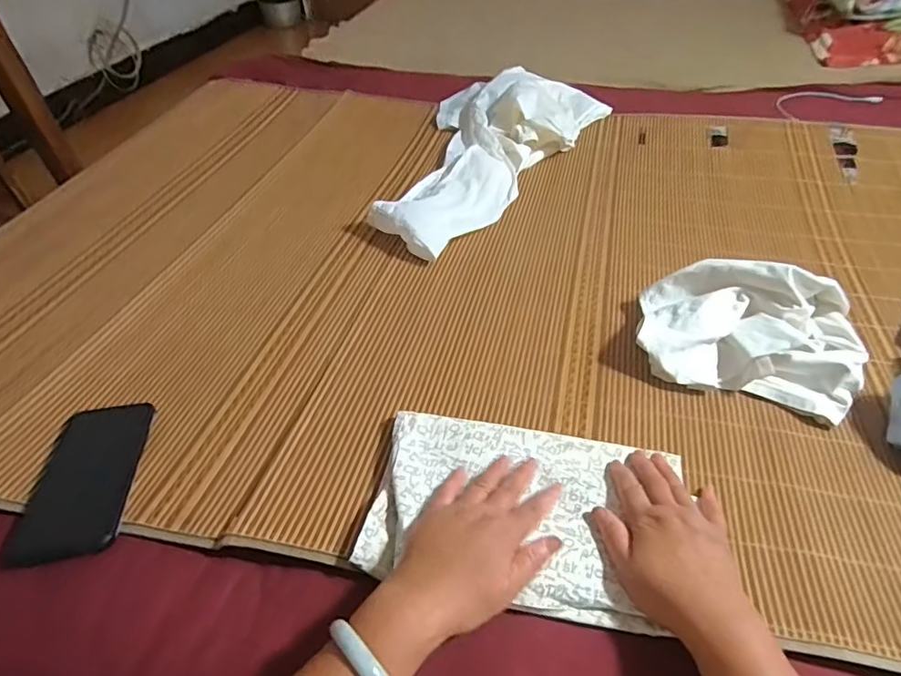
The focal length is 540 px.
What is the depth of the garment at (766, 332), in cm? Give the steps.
Opposite edges: (639, 299), (869, 360)
Real size ≈ 27.1 cm
Size in the image = sqrt((869 - 639)^2 + (360 - 299)^2) = 238 px
Depth = focal length * real size / size in the image = 540 * 27.1 / 238 = 61.5 cm
